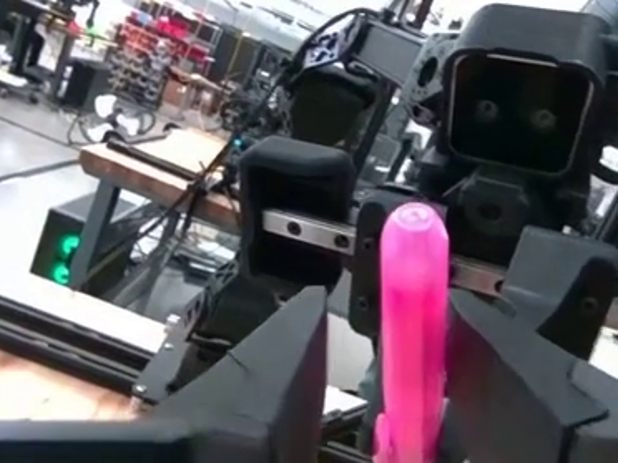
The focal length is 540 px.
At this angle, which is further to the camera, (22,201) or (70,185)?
(70,185)

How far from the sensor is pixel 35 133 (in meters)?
4.511

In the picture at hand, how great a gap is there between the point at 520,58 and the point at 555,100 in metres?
0.018

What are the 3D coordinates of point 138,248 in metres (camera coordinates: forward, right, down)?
(2.430, -0.747, 0.072)

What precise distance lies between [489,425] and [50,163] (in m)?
4.483

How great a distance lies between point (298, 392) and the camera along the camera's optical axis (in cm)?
7.1

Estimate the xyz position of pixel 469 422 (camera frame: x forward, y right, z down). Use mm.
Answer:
(89, 27, 32)

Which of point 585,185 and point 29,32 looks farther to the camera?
point 29,32

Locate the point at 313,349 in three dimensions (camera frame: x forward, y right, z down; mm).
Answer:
(81, 1, 18)

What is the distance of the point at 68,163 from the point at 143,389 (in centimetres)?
404.1

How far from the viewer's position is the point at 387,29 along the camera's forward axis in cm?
41.0

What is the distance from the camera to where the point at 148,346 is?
71.9cm

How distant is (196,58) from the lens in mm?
4629

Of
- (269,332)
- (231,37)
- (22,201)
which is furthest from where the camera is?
(231,37)

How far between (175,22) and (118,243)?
320.4cm

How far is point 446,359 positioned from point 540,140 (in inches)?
4.11

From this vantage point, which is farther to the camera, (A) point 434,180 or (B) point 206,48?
(B) point 206,48

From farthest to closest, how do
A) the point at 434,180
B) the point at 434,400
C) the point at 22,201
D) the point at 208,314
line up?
1. the point at 22,201
2. the point at 208,314
3. the point at 434,180
4. the point at 434,400

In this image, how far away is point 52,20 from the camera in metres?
4.701

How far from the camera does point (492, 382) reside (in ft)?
0.259

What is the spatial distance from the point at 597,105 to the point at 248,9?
4876mm

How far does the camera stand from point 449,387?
0.328 feet

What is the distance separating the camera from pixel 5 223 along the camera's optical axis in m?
2.934
